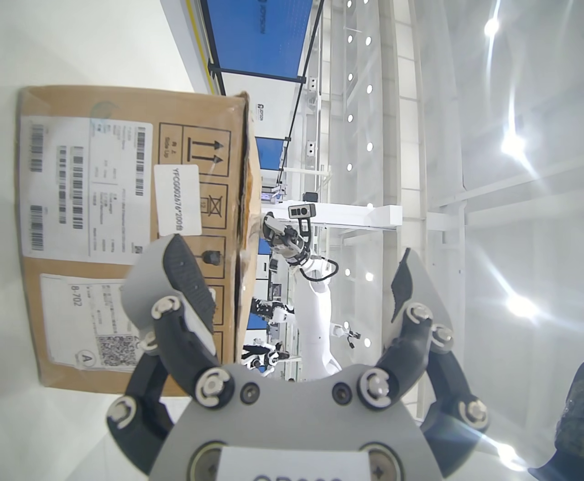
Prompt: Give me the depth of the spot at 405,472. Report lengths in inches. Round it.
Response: 2 in.

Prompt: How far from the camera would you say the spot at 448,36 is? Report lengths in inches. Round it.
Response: 161 in.

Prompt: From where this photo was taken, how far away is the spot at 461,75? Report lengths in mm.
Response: 3992 mm.

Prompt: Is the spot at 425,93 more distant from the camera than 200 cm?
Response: Yes.

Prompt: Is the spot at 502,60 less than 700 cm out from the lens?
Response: Yes.

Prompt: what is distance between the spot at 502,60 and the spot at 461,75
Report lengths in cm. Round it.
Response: 82 cm.

